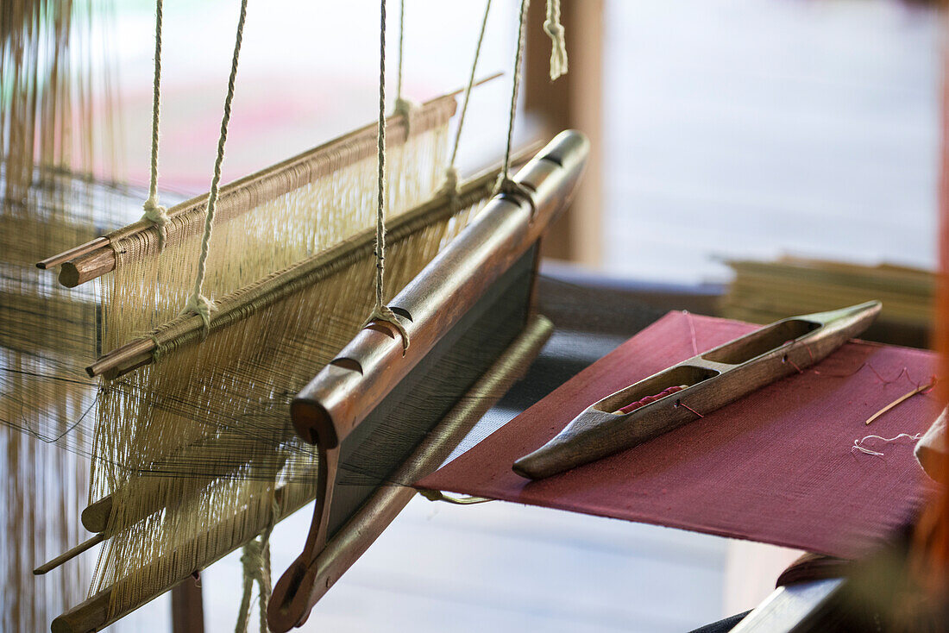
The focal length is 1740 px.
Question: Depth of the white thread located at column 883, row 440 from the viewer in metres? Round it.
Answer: Looks like 1.4 m.

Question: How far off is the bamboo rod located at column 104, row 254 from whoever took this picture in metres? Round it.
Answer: 1.3 m, roughly.

